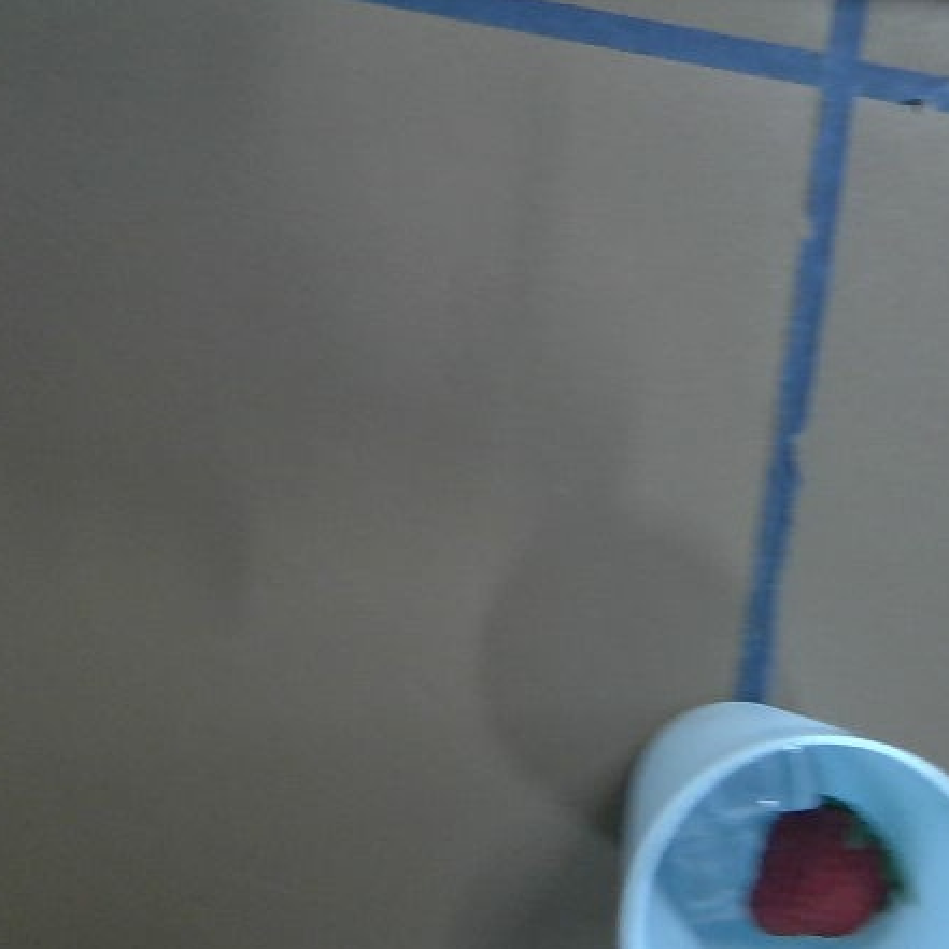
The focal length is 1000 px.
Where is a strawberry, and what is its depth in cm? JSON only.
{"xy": [825, 879], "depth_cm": 24.1}
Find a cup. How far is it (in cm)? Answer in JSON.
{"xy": [730, 765], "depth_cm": 19.7}
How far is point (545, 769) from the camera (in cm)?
27.2
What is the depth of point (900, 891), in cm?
23.5
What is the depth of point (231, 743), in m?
0.267
